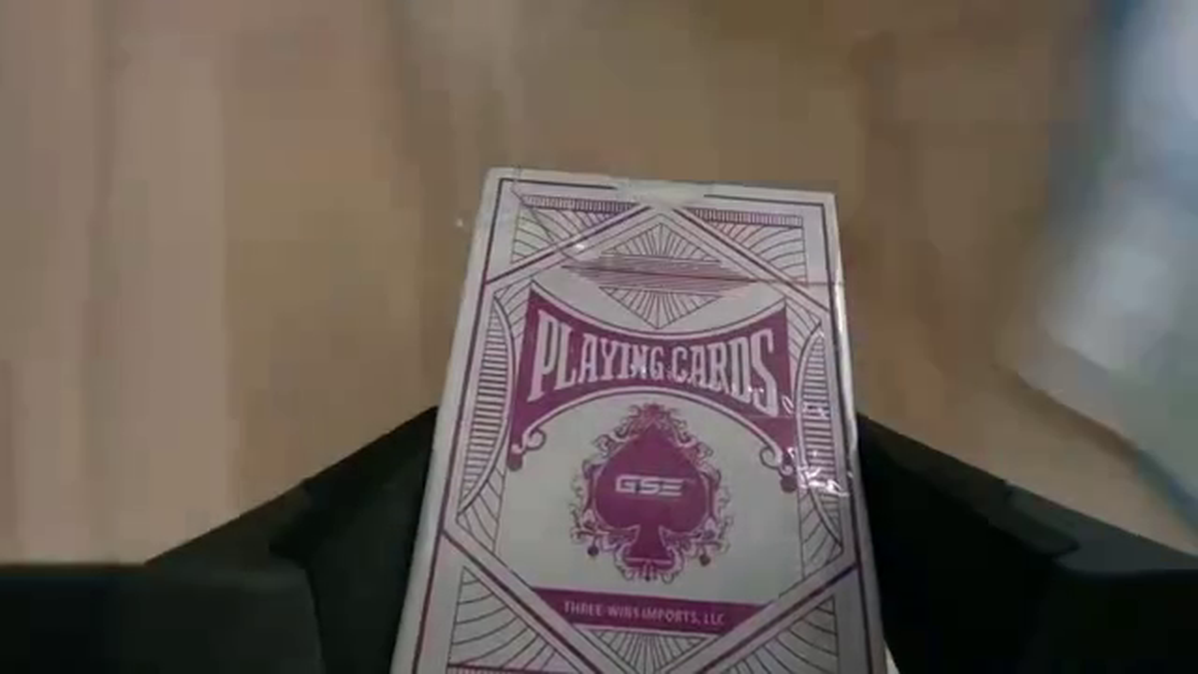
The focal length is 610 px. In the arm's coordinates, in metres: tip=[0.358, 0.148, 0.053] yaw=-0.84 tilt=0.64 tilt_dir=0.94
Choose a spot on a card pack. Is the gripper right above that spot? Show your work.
Card pack: pixel (644, 476)
Spot straight below the gripper: (655, 442)
Error right in the image: about 0.000 m
Error up in the image: about -0.006 m
Image right, in the arm's axes = (cos(yaw), sin(yaw)) = (cos(-0.84), sin(-0.84)) = (0.667, -0.745)
Image up, in the arm's axes = (-sin(yaw), cos(yaw)) = (0.745, 0.667)
Move = error right * image right + error up * image up = 0.000 * (0.667, -0.745) + (-0.006) * (0.745, 0.667) = (-0.004, -0.004) m
Goal = tip + move = (0.358, 0.148) + (-0.004, -0.004) = (0.354, 0.144) m
Length of the move = sqrt((-0.004)^2 + (-0.004)^2) = 0.006 m
Lined up (within 0.02 m)? 0.006 < 0.02, so yes
